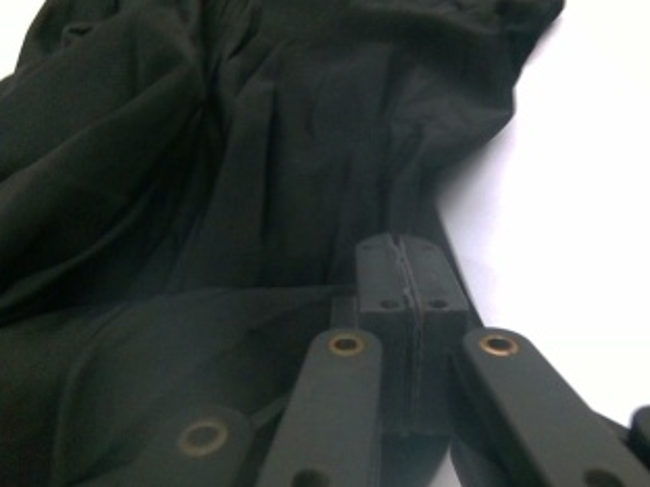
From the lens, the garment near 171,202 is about 16 cm away.
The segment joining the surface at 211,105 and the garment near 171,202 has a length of 4 cm.
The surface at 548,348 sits 14 cm from the camera.
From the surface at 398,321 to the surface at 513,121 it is 15 cm.
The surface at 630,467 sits 5 cm from the camera.
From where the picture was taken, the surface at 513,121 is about 20 cm away.
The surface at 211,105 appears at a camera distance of 18 cm.
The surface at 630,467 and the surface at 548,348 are 10 cm apart.
